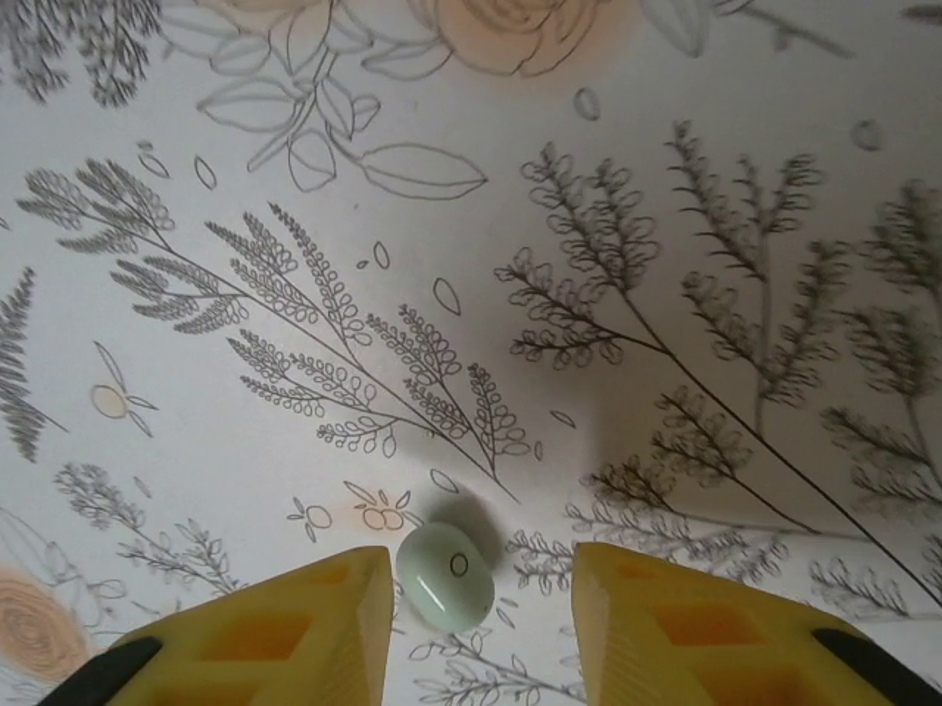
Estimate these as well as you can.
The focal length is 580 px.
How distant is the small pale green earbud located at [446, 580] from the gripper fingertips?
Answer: 1.4 centimetres
